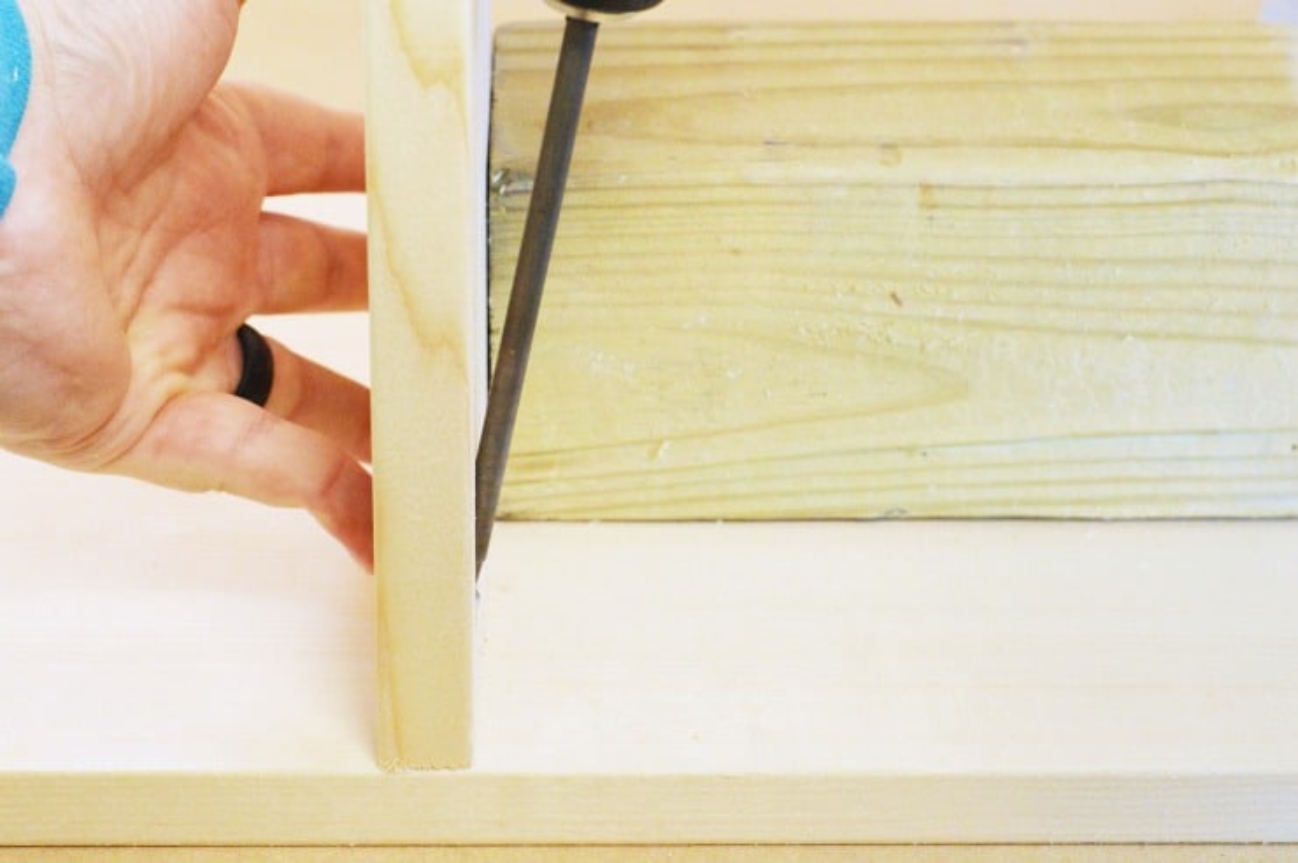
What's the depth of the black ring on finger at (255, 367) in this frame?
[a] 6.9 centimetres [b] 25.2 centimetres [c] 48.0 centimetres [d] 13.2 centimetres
[c] 48.0 centimetres
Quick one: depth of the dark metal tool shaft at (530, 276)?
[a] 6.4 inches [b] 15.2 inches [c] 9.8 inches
[b] 15.2 inches
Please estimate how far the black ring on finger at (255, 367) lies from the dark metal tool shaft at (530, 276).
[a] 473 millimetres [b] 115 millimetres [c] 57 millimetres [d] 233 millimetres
[b] 115 millimetres
